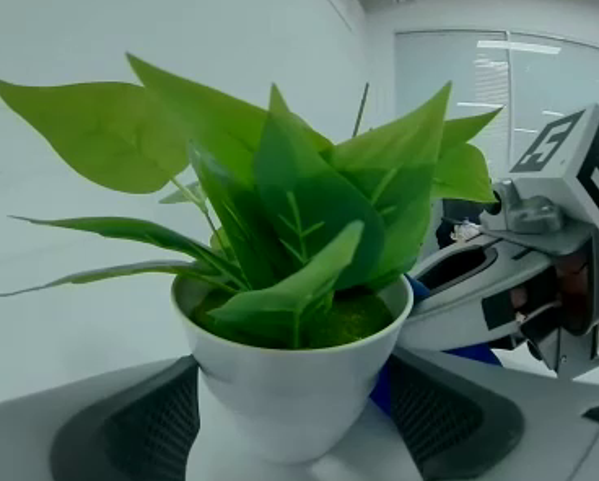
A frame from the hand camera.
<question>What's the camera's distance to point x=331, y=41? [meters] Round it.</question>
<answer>About 1.28 meters.</answer>
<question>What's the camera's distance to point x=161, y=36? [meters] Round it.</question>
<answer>About 0.49 meters.</answer>
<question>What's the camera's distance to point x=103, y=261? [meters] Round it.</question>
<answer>About 0.48 meters.</answer>
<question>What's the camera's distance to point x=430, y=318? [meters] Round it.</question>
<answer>About 0.12 meters.</answer>
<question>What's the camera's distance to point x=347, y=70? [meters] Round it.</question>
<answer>About 1.53 meters.</answer>
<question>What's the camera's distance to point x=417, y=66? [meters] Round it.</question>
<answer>About 1.73 meters.</answer>
